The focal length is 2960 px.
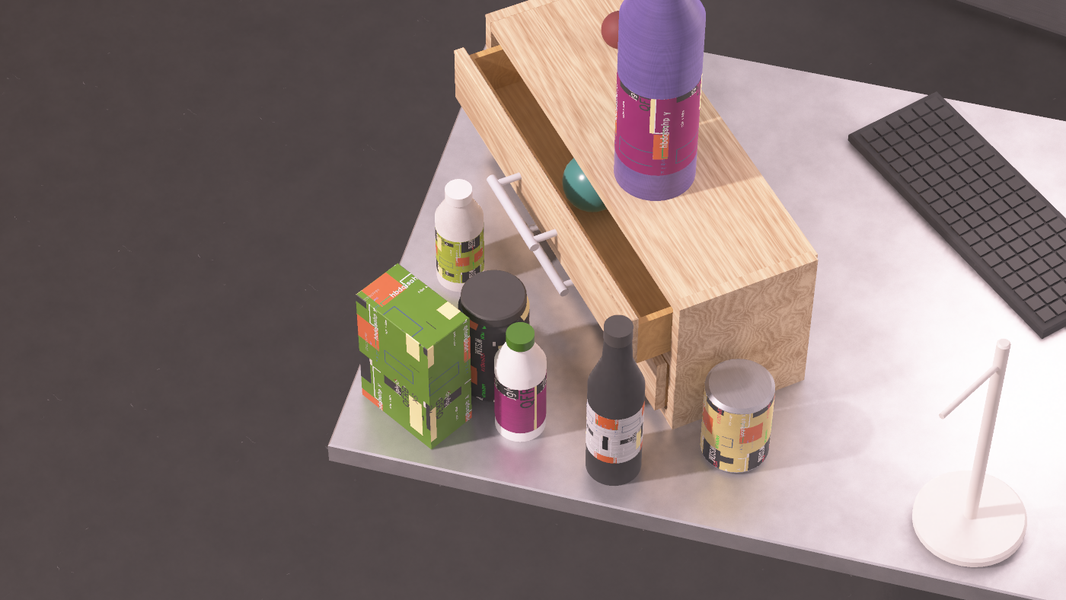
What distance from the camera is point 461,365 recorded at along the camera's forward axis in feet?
10.244

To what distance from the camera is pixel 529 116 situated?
3345mm

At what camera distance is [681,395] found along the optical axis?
3.158 meters

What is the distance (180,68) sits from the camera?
4.863m

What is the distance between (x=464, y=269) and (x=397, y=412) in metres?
0.200

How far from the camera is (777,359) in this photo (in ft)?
10.464

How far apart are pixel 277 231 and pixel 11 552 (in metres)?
0.705

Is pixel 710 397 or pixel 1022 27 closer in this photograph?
pixel 710 397

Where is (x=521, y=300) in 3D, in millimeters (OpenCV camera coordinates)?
(-12, 0, 3128)

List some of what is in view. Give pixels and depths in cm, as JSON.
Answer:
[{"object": "bottle", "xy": [615, 408], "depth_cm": 304.7}]

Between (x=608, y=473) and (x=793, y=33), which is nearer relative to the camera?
(x=608, y=473)

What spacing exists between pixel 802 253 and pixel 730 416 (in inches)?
7.33

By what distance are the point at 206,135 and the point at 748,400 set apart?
6.160ft

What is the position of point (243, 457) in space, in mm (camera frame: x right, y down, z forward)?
(-426, 231, 4351)

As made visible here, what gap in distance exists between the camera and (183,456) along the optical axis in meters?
4.351

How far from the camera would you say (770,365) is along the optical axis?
3192 mm

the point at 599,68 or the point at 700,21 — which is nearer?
the point at 700,21

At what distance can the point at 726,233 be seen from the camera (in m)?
3.112
